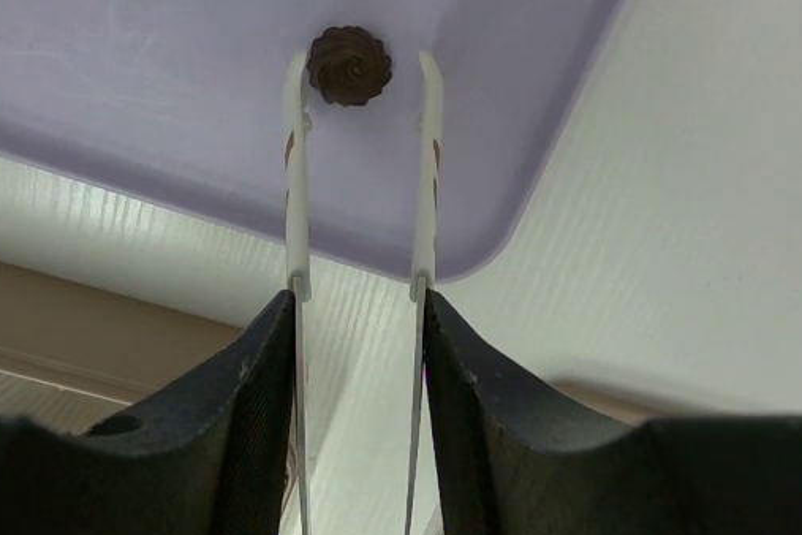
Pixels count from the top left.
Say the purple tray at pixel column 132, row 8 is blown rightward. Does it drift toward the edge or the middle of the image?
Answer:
The middle
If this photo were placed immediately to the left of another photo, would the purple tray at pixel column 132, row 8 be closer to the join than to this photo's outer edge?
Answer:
No
